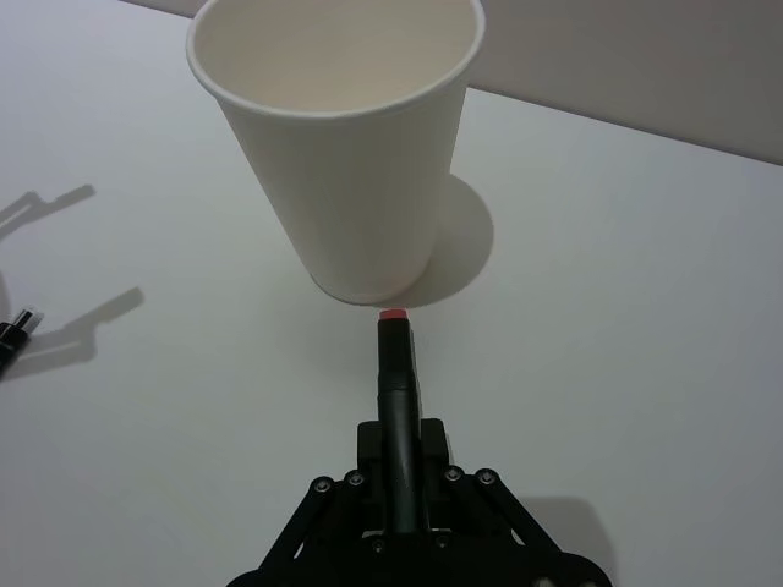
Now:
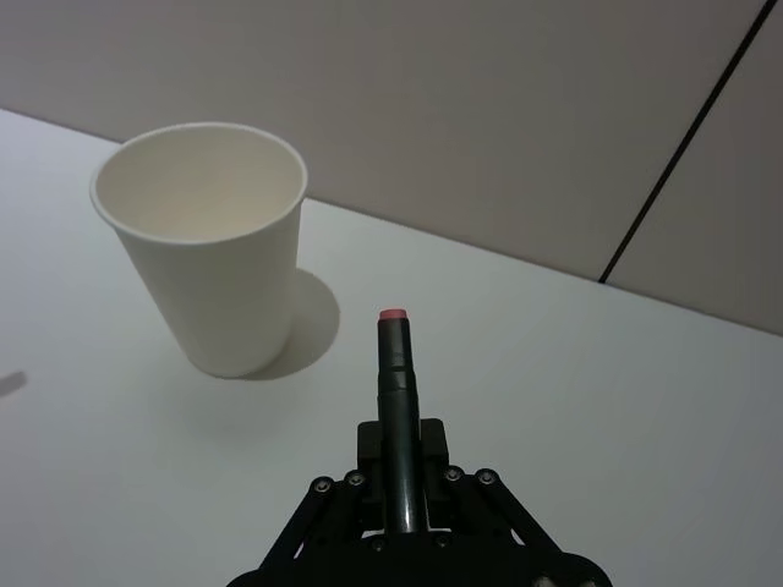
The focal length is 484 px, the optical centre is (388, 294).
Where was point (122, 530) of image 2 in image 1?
[244, 474]
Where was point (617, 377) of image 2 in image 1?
out of view
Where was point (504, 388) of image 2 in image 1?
[726, 338]
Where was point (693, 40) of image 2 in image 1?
out of view
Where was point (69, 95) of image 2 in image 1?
out of view
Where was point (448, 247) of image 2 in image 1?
[637, 143]
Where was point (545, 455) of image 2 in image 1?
out of view
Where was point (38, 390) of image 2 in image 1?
[154, 307]
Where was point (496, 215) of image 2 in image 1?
[720, 95]
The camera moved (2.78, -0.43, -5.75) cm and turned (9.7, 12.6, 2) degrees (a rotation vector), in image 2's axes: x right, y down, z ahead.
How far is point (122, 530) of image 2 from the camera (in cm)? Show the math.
Same point in image 1: (244, 474)
Lens distortion: small
Without the rotation = (244, 474) rotated by (-9.7, -12.6, -2) degrees = (107, 608)
Shift in y = 608 - 530 = 78 px
Pixels from centre = 608 - 294 = 314 px
Depth = (focal length * move down - pixels from centre * move ahead) / shift = (484 * (-0.43) - 314 * (-5.75)) / 78 = (-208.12 - (-1805.5)) / 78 = 1597.38 / 78 = 20.5 cm
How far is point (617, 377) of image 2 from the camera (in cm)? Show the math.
Same point in image 1: out of view, so can't triangulate
Depth: about 27.9 cm
